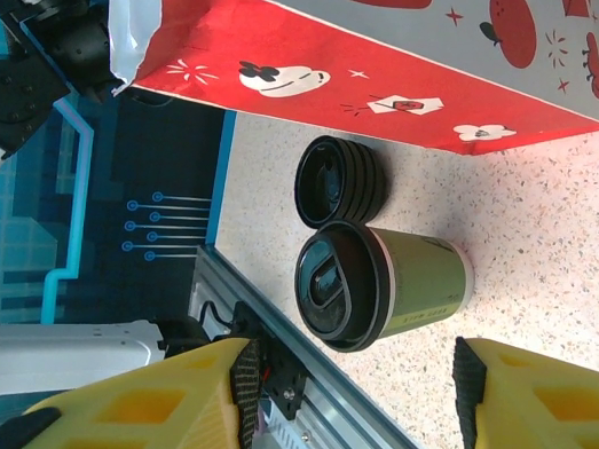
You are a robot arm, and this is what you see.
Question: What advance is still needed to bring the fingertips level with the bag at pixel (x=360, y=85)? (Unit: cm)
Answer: 13.9 centimeters

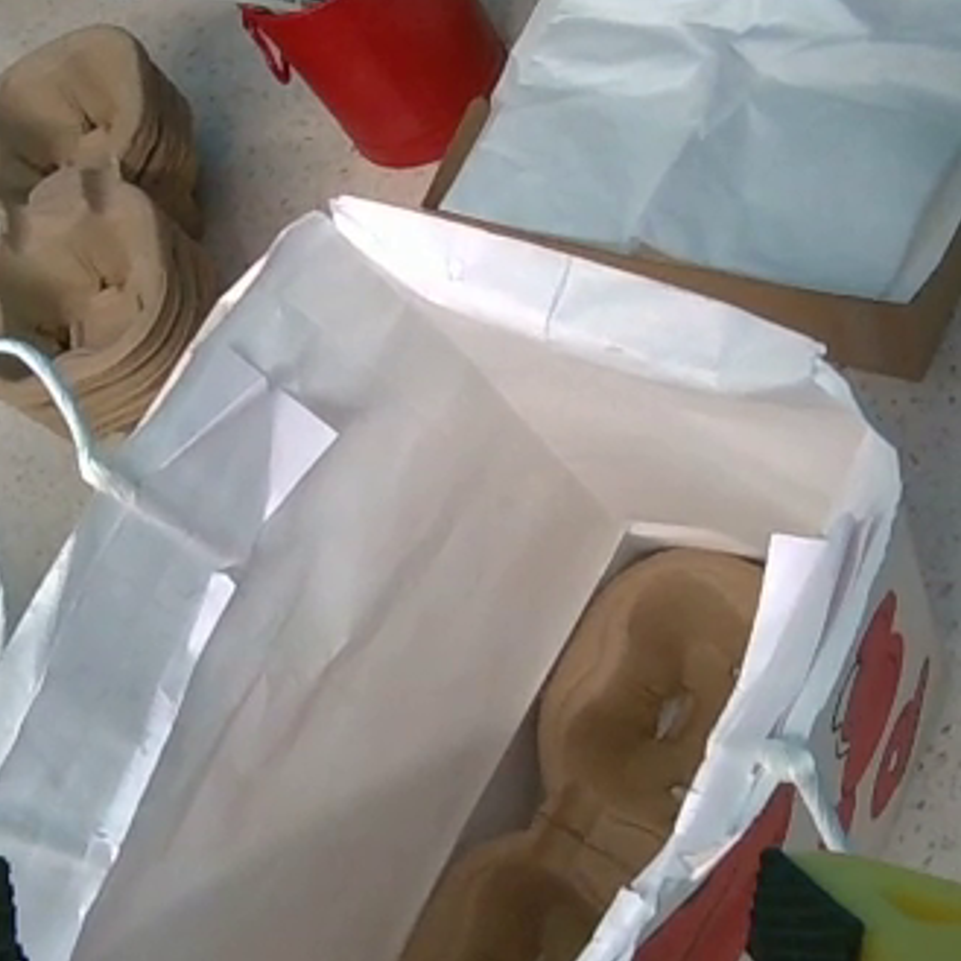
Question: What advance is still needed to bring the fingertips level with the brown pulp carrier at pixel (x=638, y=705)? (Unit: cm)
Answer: 26.3 centimeters

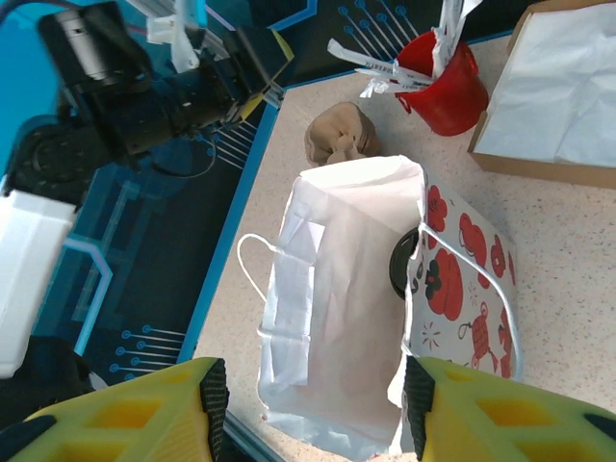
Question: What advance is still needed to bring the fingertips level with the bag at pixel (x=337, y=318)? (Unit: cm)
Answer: 23.2 centimeters

